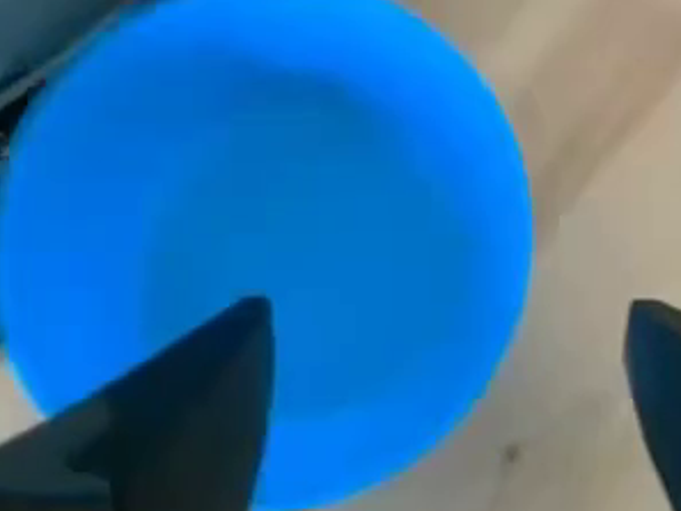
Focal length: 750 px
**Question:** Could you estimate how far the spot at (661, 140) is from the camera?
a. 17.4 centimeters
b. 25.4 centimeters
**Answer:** b. 25.4 centimeters

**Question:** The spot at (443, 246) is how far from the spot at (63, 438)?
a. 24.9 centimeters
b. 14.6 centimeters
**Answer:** b. 14.6 centimeters

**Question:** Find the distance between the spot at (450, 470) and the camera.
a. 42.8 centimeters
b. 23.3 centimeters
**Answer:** b. 23.3 centimeters

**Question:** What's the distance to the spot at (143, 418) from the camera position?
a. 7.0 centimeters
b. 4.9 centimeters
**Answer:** a. 7.0 centimeters

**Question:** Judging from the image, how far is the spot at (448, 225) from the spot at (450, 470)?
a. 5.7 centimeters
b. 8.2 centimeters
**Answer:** b. 8.2 centimeters

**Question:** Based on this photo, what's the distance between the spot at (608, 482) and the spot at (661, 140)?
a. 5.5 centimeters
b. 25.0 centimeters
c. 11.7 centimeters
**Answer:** c. 11.7 centimeters

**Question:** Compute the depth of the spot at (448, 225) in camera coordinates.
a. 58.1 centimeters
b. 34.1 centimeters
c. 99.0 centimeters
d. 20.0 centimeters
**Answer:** d. 20.0 centimeters

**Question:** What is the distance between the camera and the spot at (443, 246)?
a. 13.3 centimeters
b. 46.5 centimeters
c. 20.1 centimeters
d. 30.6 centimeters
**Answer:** c. 20.1 centimeters

